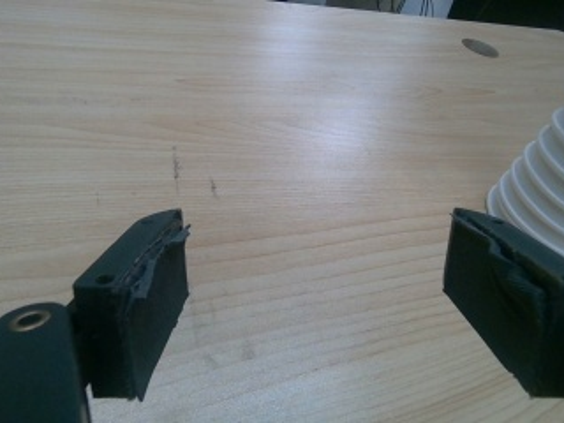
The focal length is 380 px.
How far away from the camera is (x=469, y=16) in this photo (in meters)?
1.40

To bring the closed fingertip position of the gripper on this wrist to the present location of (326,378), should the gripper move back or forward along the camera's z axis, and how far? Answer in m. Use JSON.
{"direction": "forward", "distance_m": 0.054}

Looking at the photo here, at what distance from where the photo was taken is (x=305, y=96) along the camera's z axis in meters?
0.32

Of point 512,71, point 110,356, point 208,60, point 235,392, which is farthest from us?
point 512,71

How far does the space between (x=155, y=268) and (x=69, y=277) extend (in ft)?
0.40

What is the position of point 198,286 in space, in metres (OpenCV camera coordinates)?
(-0.040, 0.036, 0.184)

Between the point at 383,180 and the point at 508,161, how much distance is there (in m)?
0.13

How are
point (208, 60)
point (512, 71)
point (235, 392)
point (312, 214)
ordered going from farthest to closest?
1. point (512, 71)
2. point (208, 60)
3. point (312, 214)
4. point (235, 392)

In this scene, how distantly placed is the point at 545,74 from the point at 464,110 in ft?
0.65

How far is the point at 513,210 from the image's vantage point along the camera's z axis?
243 millimetres

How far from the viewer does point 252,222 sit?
21.7 cm

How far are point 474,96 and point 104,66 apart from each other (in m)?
0.35

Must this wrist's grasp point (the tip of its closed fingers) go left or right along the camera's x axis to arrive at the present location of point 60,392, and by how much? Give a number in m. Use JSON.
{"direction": "left", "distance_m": 0.037}

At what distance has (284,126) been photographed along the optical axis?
0.29 metres

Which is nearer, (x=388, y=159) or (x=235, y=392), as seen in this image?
(x=235, y=392)

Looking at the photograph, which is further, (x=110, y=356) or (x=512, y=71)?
(x=512, y=71)

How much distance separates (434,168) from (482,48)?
0.30m

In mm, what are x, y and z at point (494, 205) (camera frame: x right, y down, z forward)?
(145, -4, 262)

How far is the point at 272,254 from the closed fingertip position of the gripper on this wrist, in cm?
9.4

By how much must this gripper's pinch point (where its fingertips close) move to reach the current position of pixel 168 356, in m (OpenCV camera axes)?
(-0.056, 0.053, 0.045)

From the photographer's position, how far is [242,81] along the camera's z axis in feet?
1.04

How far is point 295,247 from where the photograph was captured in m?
0.21

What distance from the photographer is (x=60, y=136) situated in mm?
232

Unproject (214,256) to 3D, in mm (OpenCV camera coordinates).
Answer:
(-35, 23, 197)

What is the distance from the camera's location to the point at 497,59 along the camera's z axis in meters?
0.47

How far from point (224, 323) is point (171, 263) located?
0.10m

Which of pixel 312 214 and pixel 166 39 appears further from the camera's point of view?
pixel 166 39
